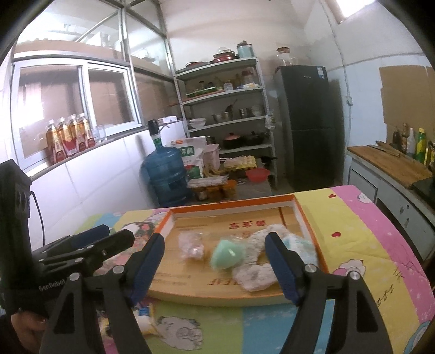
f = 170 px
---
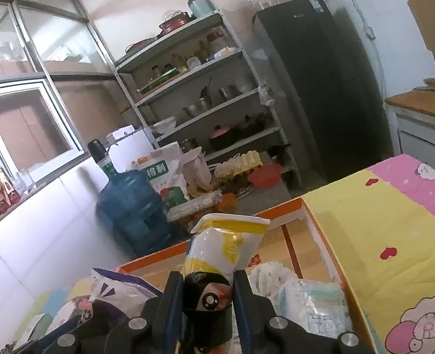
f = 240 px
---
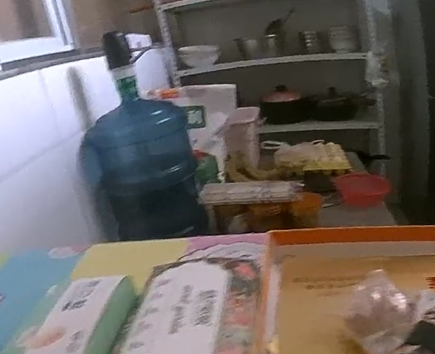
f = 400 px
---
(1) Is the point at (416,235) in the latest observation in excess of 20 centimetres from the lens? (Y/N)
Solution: Y
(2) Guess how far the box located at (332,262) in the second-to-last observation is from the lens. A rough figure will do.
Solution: 19 centimetres
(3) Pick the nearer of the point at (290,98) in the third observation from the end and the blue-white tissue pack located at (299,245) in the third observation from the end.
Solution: The blue-white tissue pack located at (299,245) in the third observation from the end
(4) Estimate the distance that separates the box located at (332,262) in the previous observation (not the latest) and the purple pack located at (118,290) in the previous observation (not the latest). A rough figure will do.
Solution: 18 centimetres
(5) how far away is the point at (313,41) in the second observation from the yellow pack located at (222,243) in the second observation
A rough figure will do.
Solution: 180 centimetres
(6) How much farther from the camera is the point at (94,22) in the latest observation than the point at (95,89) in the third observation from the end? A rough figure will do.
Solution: 88 centimetres
